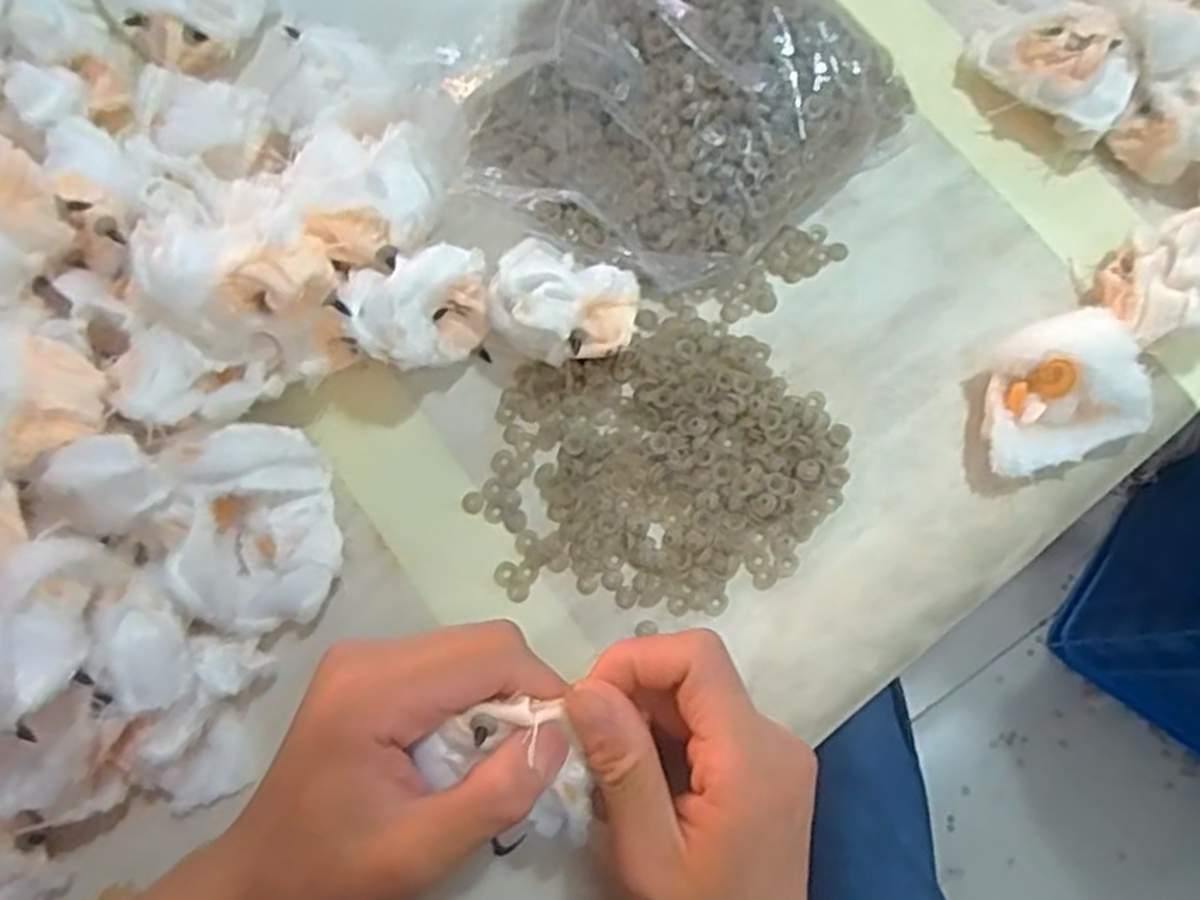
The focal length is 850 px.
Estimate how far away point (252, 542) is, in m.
0.30
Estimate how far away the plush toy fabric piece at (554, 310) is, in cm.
34.9
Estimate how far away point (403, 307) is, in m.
0.33
